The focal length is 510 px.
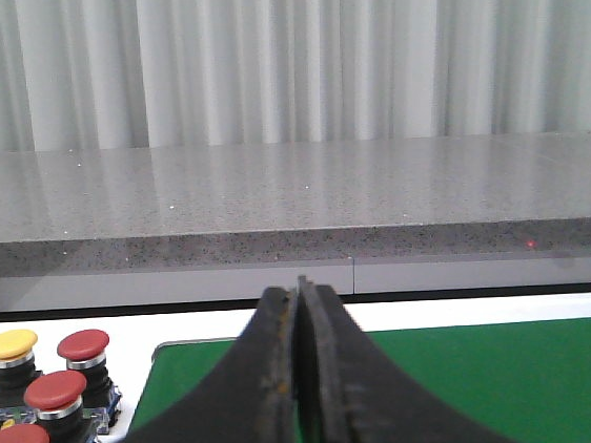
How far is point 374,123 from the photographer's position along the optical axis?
117.1 centimetres

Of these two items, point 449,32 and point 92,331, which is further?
point 449,32

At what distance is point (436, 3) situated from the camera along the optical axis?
1.079 m

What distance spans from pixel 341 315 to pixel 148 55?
1129 mm

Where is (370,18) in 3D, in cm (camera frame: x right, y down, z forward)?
(16.1, -43.6, 109.3)

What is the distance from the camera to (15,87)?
113.7 centimetres

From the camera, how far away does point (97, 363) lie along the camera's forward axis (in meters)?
0.405

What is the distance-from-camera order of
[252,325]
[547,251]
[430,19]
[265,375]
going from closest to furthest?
[265,375] → [252,325] → [547,251] → [430,19]

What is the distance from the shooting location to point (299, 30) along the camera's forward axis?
1.125m

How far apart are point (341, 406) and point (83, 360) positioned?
374 millimetres

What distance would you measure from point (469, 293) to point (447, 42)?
71.4 cm

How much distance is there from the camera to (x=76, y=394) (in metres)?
0.348

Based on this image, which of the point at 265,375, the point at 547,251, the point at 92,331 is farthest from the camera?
the point at 547,251

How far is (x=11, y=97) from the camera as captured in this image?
45.08 inches

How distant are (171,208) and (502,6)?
86.2 cm

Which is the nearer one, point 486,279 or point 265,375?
point 265,375

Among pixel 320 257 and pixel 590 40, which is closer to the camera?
pixel 320 257

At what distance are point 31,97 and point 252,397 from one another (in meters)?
1.225

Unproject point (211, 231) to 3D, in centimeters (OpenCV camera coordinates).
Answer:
(-9.5, 1.1, 58.5)

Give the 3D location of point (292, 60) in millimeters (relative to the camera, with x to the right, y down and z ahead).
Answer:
(-6, -364, 1151)

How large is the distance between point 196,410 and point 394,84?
1.170 metres

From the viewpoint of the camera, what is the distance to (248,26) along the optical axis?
1.108m

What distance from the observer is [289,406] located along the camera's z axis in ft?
0.257
